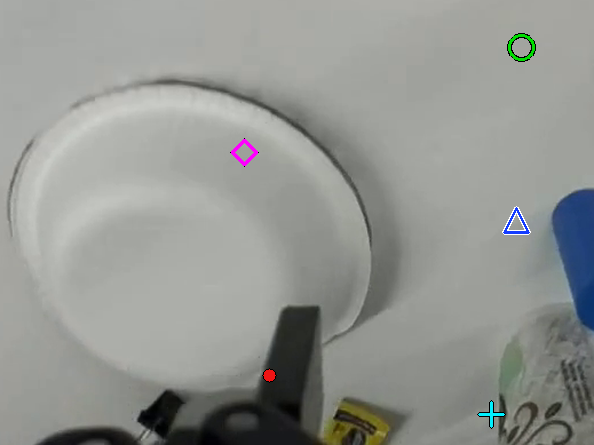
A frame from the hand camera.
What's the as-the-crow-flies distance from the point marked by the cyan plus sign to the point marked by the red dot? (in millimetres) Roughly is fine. Just about 311 mm.
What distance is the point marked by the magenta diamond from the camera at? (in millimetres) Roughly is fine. About 321 mm.
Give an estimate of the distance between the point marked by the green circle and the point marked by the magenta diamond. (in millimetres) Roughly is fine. roughly 111 mm
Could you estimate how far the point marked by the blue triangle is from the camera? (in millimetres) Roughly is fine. It's roughly 349 mm from the lens.
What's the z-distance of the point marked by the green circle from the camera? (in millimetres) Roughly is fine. 307 mm from the camera.
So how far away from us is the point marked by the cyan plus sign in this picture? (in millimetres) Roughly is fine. About 415 mm from the camera.
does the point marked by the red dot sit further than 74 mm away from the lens Yes.
